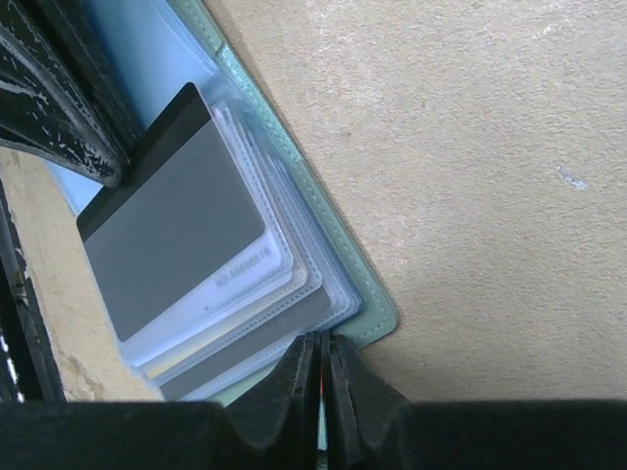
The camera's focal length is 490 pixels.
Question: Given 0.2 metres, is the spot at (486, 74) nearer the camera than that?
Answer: yes

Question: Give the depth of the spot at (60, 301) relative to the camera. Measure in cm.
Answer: 23.3 centimetres

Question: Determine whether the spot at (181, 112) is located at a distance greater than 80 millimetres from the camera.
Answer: yes

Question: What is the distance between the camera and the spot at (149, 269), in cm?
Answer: 16.9 centimetres

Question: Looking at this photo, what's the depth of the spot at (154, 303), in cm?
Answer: 16.8 centimetres

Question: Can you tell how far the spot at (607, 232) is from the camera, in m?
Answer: 0.113 metres

